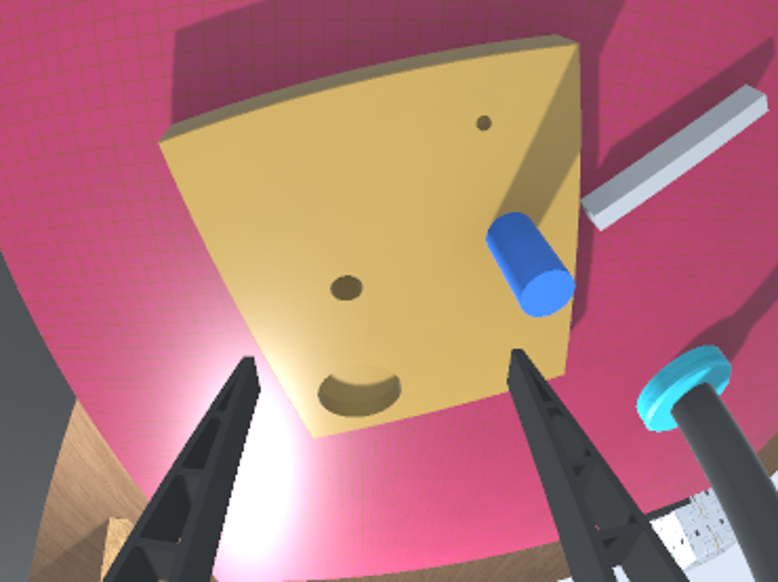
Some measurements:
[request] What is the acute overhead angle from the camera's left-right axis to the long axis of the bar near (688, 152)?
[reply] 36°
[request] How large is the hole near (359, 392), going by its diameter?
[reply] 1.8 inches
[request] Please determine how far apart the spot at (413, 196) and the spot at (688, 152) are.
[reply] 5.4 inches
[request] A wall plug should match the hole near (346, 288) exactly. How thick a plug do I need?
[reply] 0.6 inches
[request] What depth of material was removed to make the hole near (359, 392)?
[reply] 0.4 inches
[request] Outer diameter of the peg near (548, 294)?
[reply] 0.9 inches
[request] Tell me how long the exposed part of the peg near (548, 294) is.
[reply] 1.6 inches
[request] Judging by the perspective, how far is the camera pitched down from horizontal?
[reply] 50°
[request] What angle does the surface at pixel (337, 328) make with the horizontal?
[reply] 0°
